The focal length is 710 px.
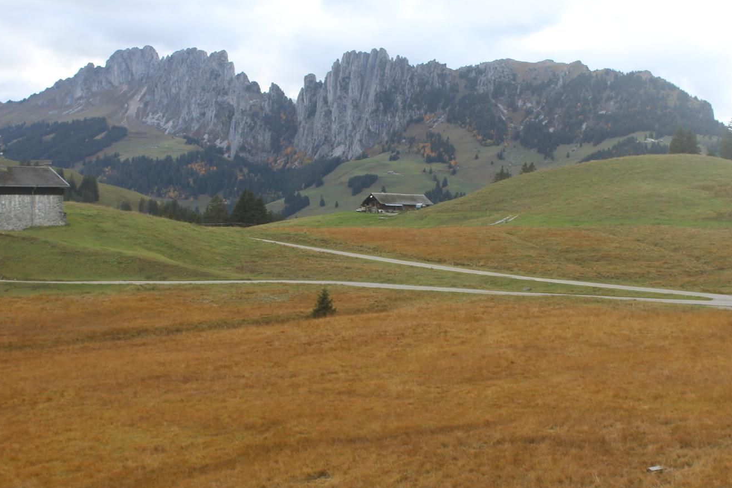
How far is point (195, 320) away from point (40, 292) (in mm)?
20673

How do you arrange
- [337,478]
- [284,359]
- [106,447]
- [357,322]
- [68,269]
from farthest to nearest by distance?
[68,269]
[357,322]
[284,359]
[106,447]
[337,478]

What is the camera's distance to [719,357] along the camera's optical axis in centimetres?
3264

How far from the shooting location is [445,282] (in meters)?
66.3

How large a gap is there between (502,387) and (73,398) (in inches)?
749

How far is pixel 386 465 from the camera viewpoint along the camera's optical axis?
20821 mm

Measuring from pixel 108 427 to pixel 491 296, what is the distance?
36.5 m

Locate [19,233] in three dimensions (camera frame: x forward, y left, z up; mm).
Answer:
(80017, 38496, 1050)

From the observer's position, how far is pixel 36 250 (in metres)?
75.1

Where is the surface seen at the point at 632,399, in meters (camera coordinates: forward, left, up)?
(26.34, -10.16, -5.92)

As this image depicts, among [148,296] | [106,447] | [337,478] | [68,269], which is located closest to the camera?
[337,478]

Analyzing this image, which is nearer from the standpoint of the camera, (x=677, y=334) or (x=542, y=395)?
(x=542, y=395)

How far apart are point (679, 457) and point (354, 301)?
126ft

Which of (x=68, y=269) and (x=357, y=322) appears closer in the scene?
(x=357, y=322)

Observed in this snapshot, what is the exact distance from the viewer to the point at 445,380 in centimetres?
3165

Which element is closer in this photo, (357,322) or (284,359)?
(284,359)

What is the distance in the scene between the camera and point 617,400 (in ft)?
86.2

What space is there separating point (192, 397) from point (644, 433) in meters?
18.8

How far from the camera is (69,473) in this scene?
2236 cm

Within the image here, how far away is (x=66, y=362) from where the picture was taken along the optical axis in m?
39.5

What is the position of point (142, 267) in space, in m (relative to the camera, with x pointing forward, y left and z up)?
(72.39, 22.66, -2.42)

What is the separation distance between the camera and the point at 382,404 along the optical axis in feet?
91.5

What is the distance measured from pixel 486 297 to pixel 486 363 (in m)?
22.9
